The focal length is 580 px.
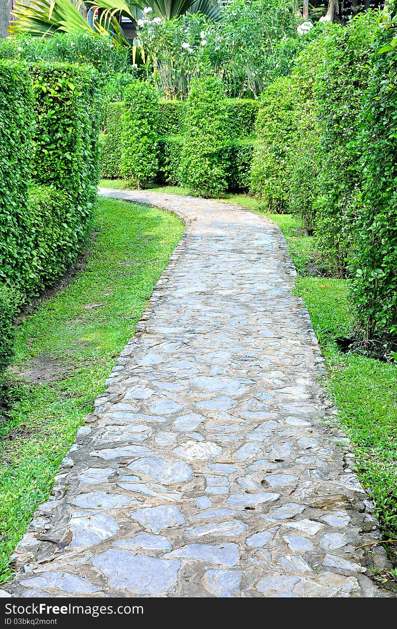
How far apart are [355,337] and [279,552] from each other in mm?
3201

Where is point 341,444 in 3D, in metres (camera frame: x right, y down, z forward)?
(0.94, 0.85, 3.77)

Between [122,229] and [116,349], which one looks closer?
[116,349]

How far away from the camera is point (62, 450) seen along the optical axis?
382 cm

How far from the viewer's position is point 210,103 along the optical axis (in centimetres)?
1370

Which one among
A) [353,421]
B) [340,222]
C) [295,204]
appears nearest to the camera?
[353,421]

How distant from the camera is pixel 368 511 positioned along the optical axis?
3125 millimetres

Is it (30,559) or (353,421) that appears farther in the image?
(353,421)

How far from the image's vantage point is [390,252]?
191 inches

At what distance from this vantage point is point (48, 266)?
23.8 feet

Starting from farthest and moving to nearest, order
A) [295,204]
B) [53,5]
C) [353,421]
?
[53,5] > [295,204] > [353,421]

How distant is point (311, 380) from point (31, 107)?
4614mm

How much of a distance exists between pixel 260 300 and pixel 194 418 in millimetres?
2859

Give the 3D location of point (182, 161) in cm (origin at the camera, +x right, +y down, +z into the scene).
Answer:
(-40, -380, 1432)

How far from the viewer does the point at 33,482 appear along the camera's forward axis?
350 centimetres

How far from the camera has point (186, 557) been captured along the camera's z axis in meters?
2.79

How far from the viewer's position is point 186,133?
1422cm

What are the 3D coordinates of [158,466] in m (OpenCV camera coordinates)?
(-0.25, 0.94, 3.58)

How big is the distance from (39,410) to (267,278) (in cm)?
398

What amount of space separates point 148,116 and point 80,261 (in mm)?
7484

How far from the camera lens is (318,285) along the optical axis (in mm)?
7469

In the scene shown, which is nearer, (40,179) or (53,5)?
(40,179)

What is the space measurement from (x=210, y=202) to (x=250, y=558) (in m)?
11.6
